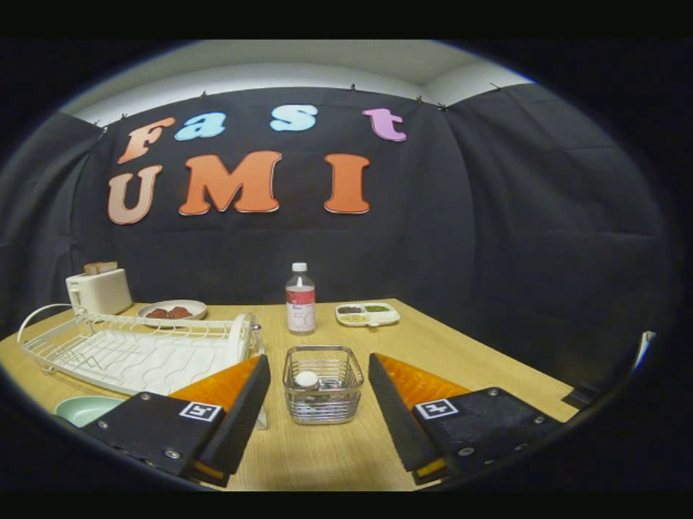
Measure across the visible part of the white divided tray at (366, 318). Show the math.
Actual size ≈ 15.9 cm
Opposite edges: (335, 314), (399, 314)
Size in the image = 399 - 335 = 64 px
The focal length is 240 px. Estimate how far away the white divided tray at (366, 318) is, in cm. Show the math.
Distance = focal length · actual size / size in the image = 240 · 15.9 / 64 = 59.6 cm
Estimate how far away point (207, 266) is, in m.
0.73
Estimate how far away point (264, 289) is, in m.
0.75
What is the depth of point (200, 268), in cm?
72.5
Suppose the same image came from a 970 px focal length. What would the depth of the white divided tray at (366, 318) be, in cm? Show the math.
Distance = focal length · actual size / size in the image = 970 · 15.9 / 64 = 241.0 cm
